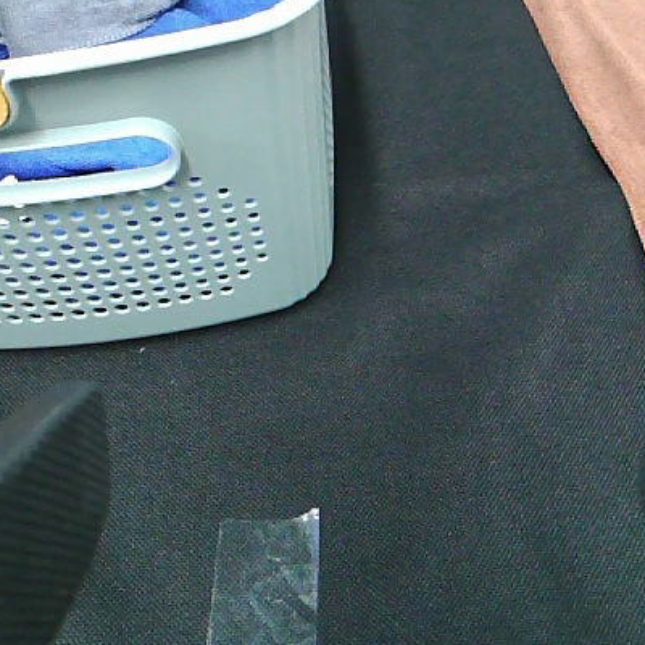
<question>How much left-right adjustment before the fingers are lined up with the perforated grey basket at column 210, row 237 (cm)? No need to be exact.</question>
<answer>Left: 7 centimetres.</answer>
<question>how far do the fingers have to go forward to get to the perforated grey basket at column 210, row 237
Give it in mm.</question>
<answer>About 239 millimetres.</answer>
